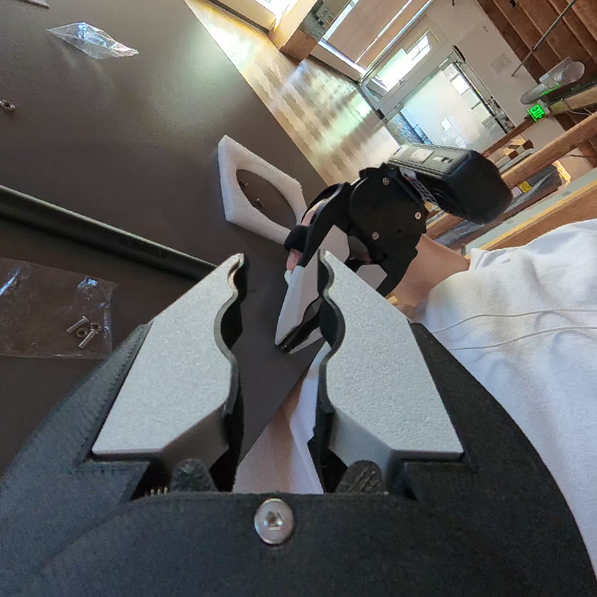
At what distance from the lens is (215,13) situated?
162.40 inches

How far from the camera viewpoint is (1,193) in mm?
163

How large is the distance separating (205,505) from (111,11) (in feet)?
1.615

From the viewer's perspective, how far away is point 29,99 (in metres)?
0.217

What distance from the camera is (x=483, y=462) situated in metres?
0.064

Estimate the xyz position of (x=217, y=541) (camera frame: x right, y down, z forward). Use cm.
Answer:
(-1.2, 3.4, 4.9)

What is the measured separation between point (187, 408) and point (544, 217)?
244.4 centimetres

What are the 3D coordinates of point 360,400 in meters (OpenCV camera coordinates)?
(0.013, 0.022, 0.074)

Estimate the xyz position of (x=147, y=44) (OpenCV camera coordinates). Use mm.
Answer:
(-173, -290, 366)

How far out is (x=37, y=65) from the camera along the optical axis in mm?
237

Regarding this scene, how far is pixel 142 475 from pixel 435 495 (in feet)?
0.166

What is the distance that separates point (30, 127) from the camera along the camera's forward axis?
207 mm

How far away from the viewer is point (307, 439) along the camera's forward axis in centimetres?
24.4

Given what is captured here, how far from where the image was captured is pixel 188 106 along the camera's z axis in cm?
36.0

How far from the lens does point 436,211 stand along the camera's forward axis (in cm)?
408.8

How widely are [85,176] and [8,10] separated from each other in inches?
6.43

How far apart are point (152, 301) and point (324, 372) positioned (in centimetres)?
16.3
